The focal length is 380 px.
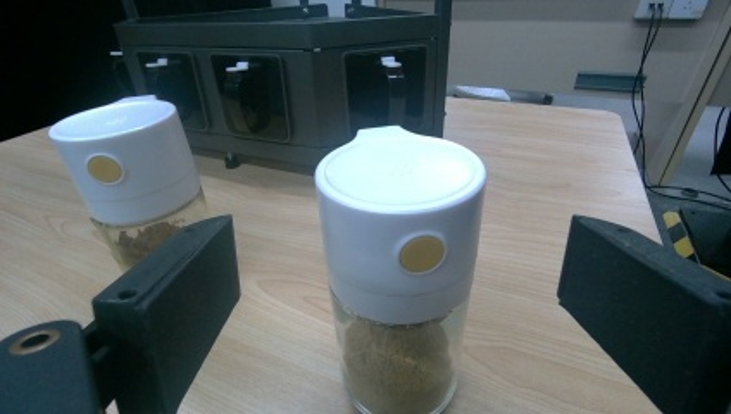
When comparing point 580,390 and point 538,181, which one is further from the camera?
point 538,181

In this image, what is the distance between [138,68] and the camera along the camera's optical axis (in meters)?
0.484

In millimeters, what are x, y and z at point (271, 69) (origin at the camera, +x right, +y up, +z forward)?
(-100, 147, 402)

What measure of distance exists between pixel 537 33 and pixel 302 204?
1474 millimetres

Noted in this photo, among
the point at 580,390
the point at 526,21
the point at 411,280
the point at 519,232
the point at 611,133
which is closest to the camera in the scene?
the point at 411,280

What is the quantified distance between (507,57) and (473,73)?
0.499 feet

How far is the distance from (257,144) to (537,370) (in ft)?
1.255

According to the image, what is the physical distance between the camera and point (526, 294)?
0.278m

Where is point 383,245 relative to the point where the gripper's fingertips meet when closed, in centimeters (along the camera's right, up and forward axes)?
(-0.2, -0.7, 1.9)

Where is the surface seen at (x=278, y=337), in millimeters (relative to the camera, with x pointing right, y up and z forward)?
(-59, -90, 258)

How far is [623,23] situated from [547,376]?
1.622 m

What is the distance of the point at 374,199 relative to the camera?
13.0 centimetres

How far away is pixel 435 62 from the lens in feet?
1.368

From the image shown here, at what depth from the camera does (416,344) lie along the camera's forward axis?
0.161 metres

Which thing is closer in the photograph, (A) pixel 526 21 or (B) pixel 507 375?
(B) pixel 507 375

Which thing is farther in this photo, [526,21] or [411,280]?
[526,21]

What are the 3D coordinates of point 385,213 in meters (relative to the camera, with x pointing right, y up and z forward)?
(0.007, -0.002, 0.125)

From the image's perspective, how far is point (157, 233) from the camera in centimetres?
23.9

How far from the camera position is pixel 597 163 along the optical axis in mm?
455

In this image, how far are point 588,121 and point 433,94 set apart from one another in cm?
30.2

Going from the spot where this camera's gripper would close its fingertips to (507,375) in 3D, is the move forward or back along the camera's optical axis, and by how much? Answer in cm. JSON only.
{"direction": "forward", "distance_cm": 11.1}

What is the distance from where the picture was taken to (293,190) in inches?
17.17

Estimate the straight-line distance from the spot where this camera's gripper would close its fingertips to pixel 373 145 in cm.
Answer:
6.4

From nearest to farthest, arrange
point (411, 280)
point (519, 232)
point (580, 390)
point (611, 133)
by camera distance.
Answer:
point (411, 280) → point (580, 390) → point (519, 232) → point (611, 133)

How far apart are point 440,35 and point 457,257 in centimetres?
33.9

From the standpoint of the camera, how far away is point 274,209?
40.3cm

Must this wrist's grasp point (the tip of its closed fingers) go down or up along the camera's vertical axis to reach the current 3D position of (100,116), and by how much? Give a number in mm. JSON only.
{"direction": "up", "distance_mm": 61}
